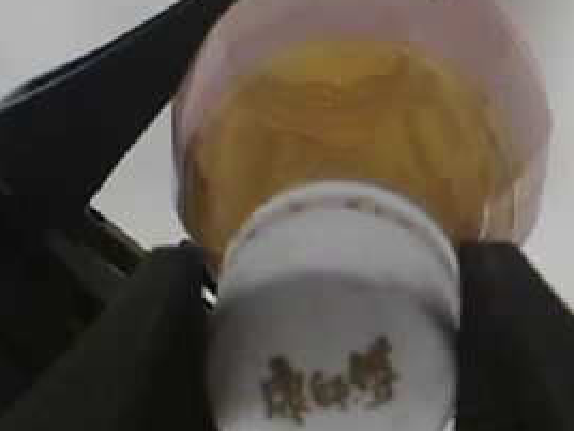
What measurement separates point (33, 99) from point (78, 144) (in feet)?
0.04

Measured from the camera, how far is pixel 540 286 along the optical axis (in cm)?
10.5

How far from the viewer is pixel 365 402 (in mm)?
114

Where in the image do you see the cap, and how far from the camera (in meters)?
[335,365], 0.113 meters

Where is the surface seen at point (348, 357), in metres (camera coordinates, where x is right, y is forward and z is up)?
(0.006, 0.113, -0.015)

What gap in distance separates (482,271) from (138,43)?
0.10 metres

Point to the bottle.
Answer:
(371, 80)

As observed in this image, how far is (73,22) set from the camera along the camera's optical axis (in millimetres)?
394

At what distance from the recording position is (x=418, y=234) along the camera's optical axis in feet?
0.38

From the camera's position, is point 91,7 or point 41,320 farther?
point 91,7

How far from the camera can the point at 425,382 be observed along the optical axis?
11.3 centimetres

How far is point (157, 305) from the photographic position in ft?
0.34

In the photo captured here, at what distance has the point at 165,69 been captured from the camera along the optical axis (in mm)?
191

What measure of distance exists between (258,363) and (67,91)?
92 millimetres

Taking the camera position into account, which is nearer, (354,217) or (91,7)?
(354,217)

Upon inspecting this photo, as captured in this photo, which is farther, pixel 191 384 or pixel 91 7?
pixel 91 7

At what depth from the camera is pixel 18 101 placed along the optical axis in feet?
0.62

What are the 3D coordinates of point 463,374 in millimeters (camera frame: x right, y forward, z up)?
(19, 113, -17)
